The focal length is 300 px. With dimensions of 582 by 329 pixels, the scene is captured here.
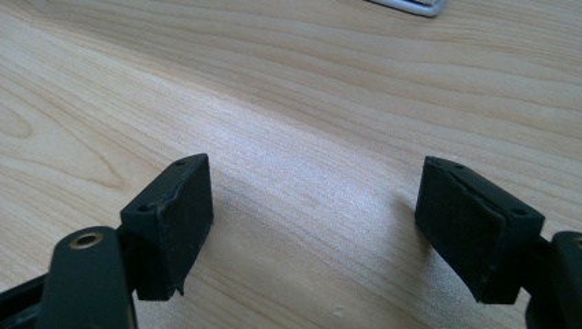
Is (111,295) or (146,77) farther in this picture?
(146,77)

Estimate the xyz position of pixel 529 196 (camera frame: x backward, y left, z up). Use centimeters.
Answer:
(-10.9, -8.8, -1.2)

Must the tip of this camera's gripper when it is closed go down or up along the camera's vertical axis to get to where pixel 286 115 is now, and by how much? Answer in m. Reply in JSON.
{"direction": "up", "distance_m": 0.027}

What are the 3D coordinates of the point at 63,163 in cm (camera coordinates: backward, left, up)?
(-11.4, 8.7, 0.0)

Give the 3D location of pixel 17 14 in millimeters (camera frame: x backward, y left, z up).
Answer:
(-155, 142, 78)

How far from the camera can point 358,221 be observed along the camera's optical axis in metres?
0.104

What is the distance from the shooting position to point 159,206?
0.205ft

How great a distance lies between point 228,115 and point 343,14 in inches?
3.36

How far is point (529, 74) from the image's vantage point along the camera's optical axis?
13.7 centimetres

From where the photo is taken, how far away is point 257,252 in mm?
99

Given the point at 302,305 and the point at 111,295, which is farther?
the point at 302,305

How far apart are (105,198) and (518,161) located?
15.7 cm

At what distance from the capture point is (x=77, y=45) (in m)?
0.144

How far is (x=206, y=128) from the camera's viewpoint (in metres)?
0.122

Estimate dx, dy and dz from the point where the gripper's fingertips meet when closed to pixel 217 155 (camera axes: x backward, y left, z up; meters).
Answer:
(-0.004, 0.037, 0.010)

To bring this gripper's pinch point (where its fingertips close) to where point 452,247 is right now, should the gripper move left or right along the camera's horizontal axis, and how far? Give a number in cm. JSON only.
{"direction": "right", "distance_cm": 3.2}

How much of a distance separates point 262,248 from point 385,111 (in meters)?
0.076

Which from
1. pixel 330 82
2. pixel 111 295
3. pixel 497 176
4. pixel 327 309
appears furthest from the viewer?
pixel 330 82

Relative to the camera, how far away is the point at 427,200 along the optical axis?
0.086 m

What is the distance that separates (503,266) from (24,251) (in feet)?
0.454

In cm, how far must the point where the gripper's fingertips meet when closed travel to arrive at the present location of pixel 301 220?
1.6

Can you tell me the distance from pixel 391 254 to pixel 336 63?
0.088 m

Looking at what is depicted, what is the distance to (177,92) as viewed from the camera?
131mm

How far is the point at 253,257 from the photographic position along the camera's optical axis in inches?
3.85

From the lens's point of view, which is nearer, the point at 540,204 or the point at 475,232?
the point at 475,232

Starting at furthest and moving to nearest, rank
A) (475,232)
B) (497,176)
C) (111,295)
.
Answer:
(497,176) > (475,232) > (111,295)

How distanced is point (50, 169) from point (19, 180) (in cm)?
1.0
